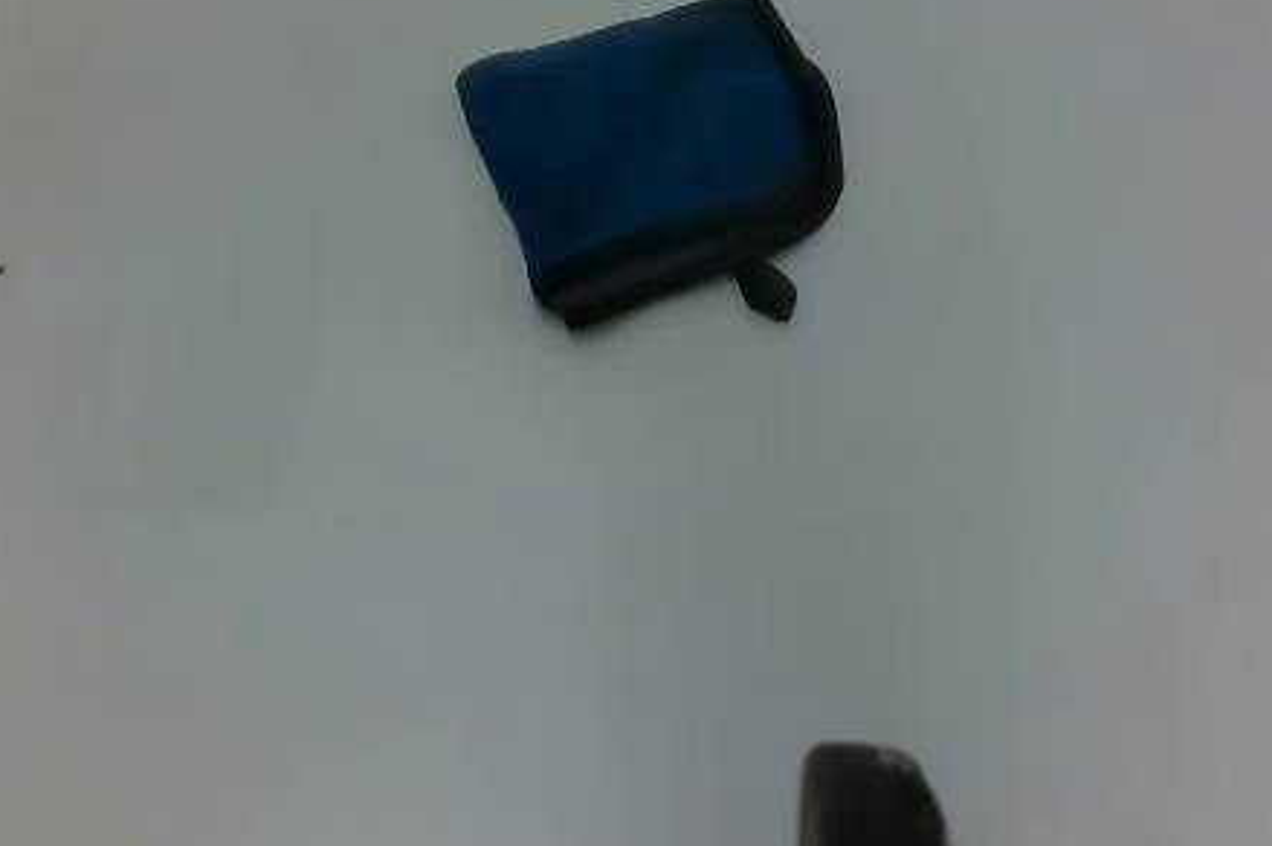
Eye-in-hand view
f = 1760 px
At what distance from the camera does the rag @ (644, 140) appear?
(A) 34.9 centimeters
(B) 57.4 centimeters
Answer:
B
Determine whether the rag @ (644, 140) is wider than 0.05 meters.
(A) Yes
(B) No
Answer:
A
